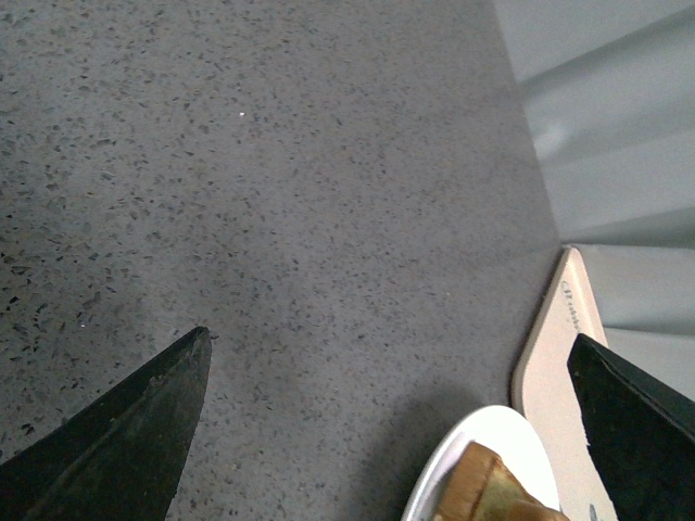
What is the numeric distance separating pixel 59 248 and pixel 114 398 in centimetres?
7.9

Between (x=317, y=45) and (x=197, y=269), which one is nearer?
(x=197, y=269)

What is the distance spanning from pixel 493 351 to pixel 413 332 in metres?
0.118

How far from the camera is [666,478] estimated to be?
2.87 inches

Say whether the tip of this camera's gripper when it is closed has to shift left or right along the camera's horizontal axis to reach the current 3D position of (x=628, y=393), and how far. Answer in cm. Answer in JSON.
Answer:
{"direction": "right", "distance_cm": 4.3}

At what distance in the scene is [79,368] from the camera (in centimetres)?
13.1

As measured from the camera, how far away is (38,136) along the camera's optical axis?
13.2cm

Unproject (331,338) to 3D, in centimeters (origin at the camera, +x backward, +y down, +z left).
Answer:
(-21.4, 3.5, 0.8)

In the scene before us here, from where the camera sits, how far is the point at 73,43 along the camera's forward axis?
14.3cm

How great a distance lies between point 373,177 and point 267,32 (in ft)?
0.311

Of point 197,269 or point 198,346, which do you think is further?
point 197,269

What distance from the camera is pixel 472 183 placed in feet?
1.196

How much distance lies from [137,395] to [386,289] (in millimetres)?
186

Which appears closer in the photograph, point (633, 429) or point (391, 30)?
point (633, 429)

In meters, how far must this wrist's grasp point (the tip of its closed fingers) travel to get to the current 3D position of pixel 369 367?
0.134

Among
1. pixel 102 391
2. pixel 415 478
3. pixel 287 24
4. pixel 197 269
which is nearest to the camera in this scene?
pixel 102 391

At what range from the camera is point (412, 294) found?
0.890ft

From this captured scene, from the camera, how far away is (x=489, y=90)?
423mm

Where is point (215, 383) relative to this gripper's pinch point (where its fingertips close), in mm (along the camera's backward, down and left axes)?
(-63, 23, 59)

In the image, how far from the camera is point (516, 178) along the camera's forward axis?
45.0cm

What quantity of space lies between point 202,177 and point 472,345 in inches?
9.28

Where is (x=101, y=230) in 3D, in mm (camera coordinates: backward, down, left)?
(-141, -12, 80)

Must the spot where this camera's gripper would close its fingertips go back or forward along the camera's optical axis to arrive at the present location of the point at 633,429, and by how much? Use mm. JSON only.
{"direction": "back", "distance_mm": 22}

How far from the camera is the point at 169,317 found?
0.154 meters

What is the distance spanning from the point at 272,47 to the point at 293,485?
203 millimetres

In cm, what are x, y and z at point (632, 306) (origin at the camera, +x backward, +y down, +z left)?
(-53.7, 5.0, -35.6)

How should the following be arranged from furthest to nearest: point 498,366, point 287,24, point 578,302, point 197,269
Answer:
point 578,302
point 498,366
point 287,24
point 197,269
